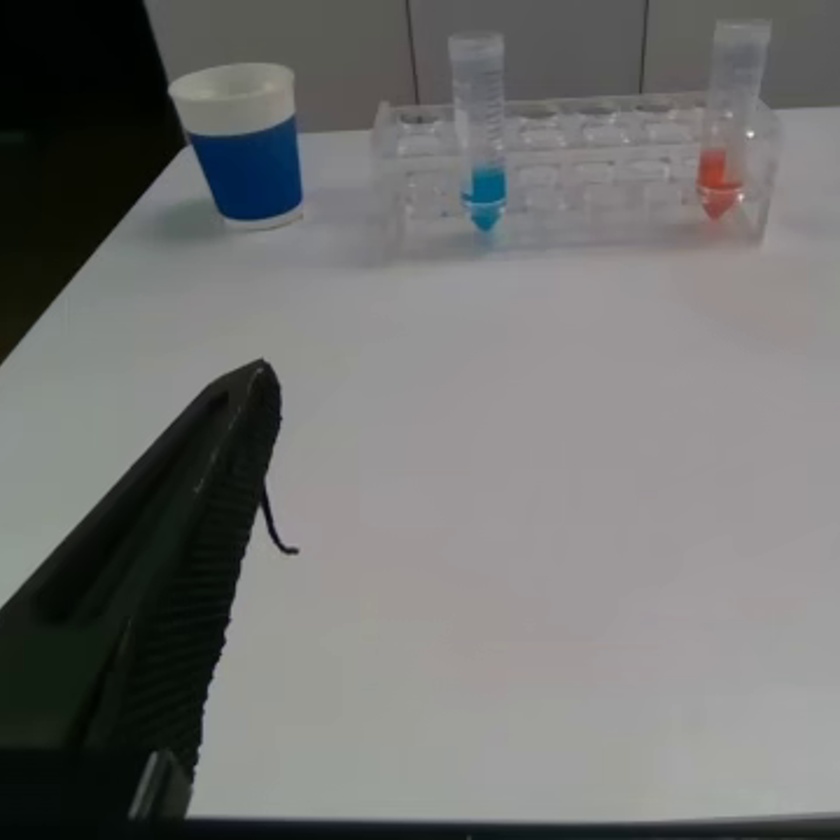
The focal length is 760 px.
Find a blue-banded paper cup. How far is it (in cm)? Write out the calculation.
Pixel: (236, 96)
Edges: (229, 67), (242, 225)
Span in the image = √((242 − 229)² + (225 − 67)²) = 159 px
Physical span ≈ 10.1 cm
Depth = focal length × physical span ÷ span in the image = 760 × 10.1 ÷ 159 = 48.3 cm
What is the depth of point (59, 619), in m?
0.071
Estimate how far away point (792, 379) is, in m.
0.365
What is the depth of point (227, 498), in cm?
9.2
